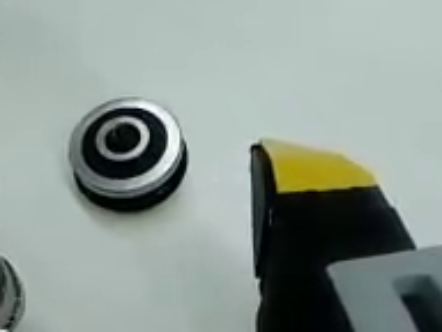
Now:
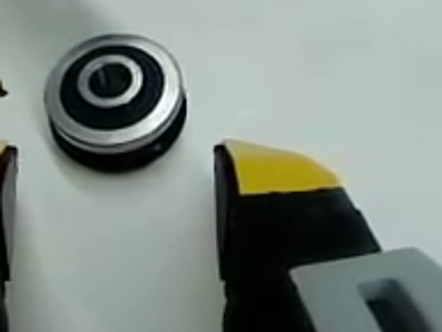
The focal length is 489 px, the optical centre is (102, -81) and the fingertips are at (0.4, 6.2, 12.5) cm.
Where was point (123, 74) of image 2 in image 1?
[133, 133]
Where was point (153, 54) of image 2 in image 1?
[157, 114]
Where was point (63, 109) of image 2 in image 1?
[84, 163]
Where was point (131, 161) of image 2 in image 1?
[143, 203]
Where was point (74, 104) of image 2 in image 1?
[94, 159]
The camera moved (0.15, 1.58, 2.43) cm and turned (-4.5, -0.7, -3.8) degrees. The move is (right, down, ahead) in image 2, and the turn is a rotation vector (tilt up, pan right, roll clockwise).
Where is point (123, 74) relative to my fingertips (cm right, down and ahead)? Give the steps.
Match in image 1: (133, 133)
Lens distortion: too large to triangulate
Depth by eye ≈ 13.7 cm
Right of the camera ≈ 0.6 cm
Down from the camera ≈ 4.5 cm
Offset = (right, down, depth) - fingertips = (0.6, 4.5, 13.7) - (0.4, 6.2, 12.5) = (0.2, -1.7, 1.2) cm
Between the fingers? maybe
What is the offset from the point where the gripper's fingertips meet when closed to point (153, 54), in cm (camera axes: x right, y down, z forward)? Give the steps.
Match in image 1: (157, 114)
Lens distortion: too large to triangulate
Depth by eye ≈ 14.2 cm
Right of the camera = (x - centre x) × depth / focal length = (153 - 102) × 14.2 / 489 = 1.5 cm
Down from the camera = (y - centre y) × depth / focal length = (54 - (-81)) × 14.2 / 489 = 3.9 cm
Offset = (right, down, depth) - fingertips = (1.5, 3.9, 14.2) - (0.4, 6.2, 12.5) = (1.1, -2.3, 1.7) cm
Between the fingers? no
